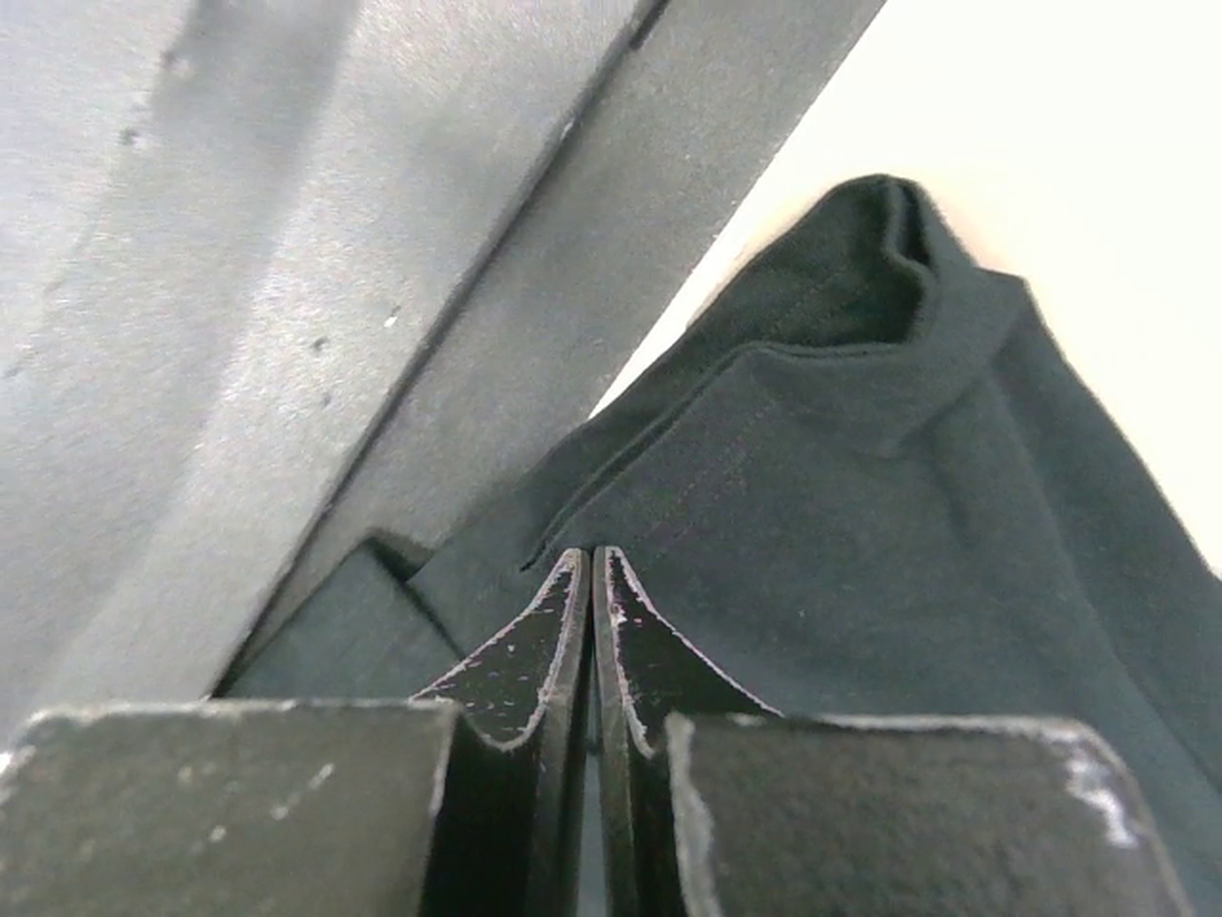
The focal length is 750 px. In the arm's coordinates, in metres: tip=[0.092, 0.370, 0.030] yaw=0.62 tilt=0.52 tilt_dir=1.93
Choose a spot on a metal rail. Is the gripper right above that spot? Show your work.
Metal rail: at (287, 287)
Spot straight below the gripper: (584, 539)
Gap right in the image ≈ -0.055 m
Gap up in the image ≈ 0.053 m
Image right, in the arm's axes = (cos(yaw), sin(yaw)) = (cos(0.62), sin(0.62)) = (0.814, 0.581)
Image up, in the arm's axes = (-sin(yaw), cos(yaw)) = (-0.581, 0.814)
Move = gap right * image right + gap up * image up = -0.055 * (0.814, 0.581) + 0.053 * (-0.581, 0.814) = (-0.076, 0.011) m
Goal = tip + move = (0.092, 0.370) + (-0.076, 0.011) = (0.016, 0.381) m
Length of the move = sqrt((-0.076)^2 + 0.011^2) = 0.077 m
Lined up (within 0.02 m)? 0.077 >= 0.02, so no
